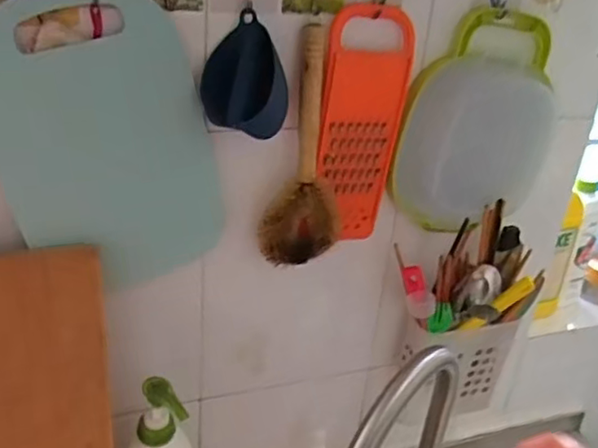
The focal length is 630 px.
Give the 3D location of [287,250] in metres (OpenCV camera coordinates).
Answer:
(-0.012, 0.027, 0.632)

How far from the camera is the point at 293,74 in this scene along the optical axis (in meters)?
0.568

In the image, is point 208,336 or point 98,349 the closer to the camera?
point 98,349

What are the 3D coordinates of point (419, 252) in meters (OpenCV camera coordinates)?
(0.148, 0.035, 0.772)

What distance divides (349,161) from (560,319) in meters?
0.528

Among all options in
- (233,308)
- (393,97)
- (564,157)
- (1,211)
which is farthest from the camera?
(564,157)

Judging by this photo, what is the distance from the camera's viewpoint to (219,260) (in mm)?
652

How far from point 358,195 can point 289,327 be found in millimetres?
333

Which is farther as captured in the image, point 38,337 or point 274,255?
point 274,255

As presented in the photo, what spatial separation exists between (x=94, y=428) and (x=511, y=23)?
0.555 meters

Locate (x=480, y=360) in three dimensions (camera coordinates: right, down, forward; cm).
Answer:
(22.5, 16.9, 78.0)

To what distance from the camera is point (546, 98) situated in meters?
0.650

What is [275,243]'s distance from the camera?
62.5 cm

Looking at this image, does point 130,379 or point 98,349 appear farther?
point 130,379

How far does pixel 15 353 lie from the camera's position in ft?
1.758

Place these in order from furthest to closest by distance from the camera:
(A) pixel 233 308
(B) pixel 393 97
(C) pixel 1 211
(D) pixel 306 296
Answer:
(D) pixel 306 296 > (A) pixel 233 308 > (B) pixel 393 97 > (C) pixel 1 211

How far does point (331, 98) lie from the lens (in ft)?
1.913

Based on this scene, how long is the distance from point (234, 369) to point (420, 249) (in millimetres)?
266

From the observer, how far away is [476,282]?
72.0cm

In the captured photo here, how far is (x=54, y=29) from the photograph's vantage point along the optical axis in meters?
0.482

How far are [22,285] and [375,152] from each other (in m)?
0.351

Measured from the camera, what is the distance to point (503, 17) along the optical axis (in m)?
0.614

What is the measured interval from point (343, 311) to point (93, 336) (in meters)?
0.440
